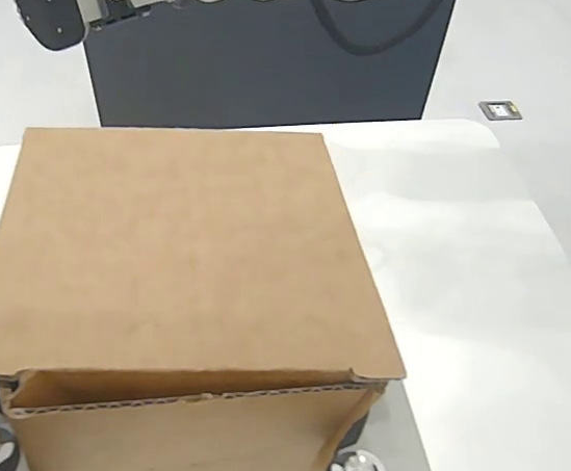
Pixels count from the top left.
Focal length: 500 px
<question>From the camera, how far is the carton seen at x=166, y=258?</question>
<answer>~105 millimeters</answer>
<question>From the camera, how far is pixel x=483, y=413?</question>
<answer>~347 millimeters</answer>
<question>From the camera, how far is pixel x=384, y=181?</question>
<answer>~537 millimeters</answer>
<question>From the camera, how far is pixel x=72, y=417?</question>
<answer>~83 millimeters</answer>
